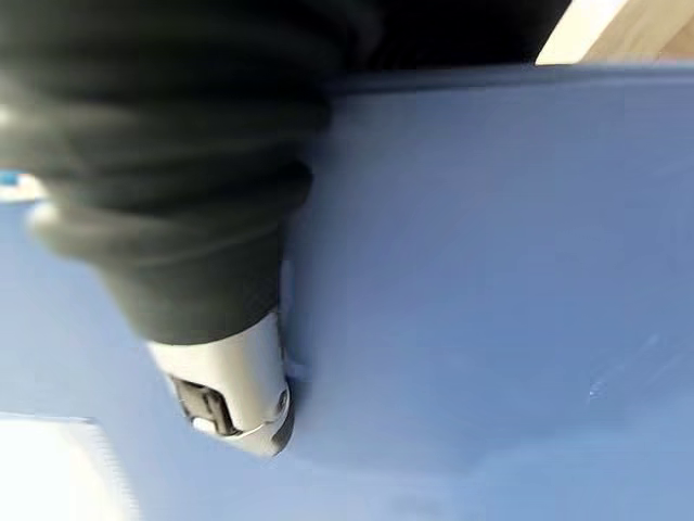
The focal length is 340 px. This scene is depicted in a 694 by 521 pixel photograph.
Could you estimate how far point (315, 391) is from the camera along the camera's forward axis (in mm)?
111

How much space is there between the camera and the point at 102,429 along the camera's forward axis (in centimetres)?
15.1

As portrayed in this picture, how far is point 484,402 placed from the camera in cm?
10.0

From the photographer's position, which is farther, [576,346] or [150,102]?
[576,346]

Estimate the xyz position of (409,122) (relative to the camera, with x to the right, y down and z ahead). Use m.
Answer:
(0.017, -0.034, 0.074)

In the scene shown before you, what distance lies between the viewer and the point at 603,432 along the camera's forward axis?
0.341 feet

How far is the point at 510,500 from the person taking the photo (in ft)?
0.465

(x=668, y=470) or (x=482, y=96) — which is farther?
(x=668, y=470)

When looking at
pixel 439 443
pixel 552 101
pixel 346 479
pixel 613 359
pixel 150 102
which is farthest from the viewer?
pixel 346 479

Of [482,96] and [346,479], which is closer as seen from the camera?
[482,96]

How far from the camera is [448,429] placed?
109mm

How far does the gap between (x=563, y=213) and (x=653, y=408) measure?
63mm

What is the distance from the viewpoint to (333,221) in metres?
0.088

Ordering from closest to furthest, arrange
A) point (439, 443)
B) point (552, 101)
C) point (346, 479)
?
point (552, 101) < point (439, 443) < point (346, 479)

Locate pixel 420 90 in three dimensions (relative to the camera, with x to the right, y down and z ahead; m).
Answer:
(0.019, -0.039, 0.072)

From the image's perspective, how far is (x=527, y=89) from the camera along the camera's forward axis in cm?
6.8

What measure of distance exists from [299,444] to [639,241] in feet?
0.393

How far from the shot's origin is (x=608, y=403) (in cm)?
9.5

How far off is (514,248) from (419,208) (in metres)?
0.024

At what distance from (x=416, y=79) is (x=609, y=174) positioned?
1.77 inches

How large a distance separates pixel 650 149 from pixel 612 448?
9.3cm

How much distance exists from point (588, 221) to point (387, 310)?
0.051 meters

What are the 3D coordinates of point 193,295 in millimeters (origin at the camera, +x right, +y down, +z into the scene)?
(-27, 4, 69)
